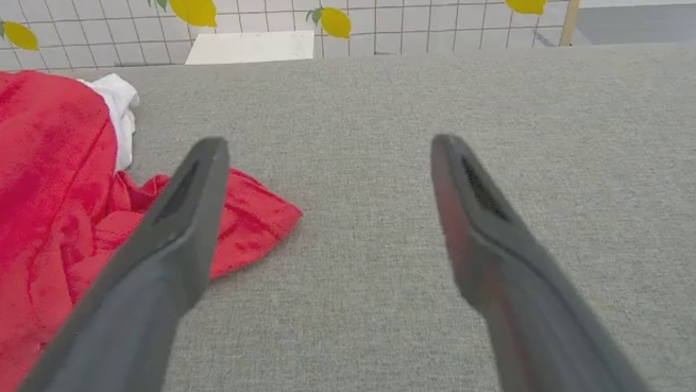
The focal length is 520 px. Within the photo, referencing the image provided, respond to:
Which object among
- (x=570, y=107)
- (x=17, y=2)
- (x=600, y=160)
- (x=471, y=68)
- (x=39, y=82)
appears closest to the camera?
(x=39, y=82)

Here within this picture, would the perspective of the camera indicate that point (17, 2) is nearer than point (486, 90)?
No

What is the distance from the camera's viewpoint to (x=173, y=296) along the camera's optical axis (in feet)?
0.261

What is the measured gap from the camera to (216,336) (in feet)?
0.774

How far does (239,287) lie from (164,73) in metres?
0.242

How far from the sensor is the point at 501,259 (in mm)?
82

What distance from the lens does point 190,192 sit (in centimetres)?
9.0

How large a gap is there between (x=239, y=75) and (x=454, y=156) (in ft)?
1.103

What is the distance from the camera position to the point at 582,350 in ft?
0.222

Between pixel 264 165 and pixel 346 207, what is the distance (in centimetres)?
6.3

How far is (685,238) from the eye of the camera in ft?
0.884

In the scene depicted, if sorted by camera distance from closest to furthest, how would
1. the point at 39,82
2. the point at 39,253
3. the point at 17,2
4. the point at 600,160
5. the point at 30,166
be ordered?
1. the point at 39,253
2. the point at 30,166
3. the point at 39,82
4. the point at 600,160
5. the point at 17,2

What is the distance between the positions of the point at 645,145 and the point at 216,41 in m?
0.757

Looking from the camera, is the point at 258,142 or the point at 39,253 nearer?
the point at 39,253

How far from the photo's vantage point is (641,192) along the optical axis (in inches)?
11.54

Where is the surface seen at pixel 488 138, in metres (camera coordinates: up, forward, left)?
(0.037, 0.330, -0.087)

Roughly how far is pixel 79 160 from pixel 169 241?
0.728 ft

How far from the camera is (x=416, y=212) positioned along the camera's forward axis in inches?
11.17

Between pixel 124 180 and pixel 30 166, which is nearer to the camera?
pixel 30 166

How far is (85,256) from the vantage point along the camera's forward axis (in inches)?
8.72

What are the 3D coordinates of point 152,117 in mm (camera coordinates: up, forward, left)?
(57, 361, 141)

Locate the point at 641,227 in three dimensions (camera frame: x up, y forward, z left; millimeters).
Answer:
(-15, 274, -147)

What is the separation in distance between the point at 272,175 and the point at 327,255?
69 mm
